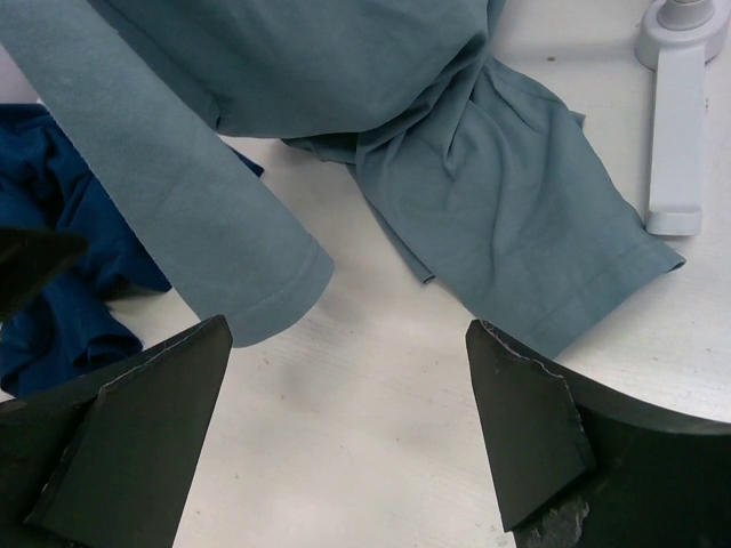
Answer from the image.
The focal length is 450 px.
1. Which is at less depth: the spot at pixel (345, 224) or the spot at pixel (263, 430)? Use a full sentence.
The nearer to the camera, of the spot at pixel (345, 224) and the spot at pixel (263, 430), is the spot at pixel (263, 430).
2. In this picture, how far from the camera is the spot at pixel (522, 421) in cm? Use a full sentence.
The range from the camera to the spot at pixel (522, 421) is 10.2 cm.
3. the spot at pixel (319, 175) vs the spot at pixel (588, 145), which is further away
Use a full sentence.
Of the spot at pixel (319, 175) and the spot at pixel (588, 145), the one sitting further away is the spot at pixel (319, 175).
4. What distance separates the spot at pixel (240, 218) from the camera in cm? Use a full sentence.
The spot at pixel (240, 218) is at a depth of 20.7 cm.
5. How far is the spot at pixel (254, 375) from me, looking through this camera in cm? Use a full sentence.
In this image, the depth of the spot at pixel (254, 375) is roughly 35.8 cm.
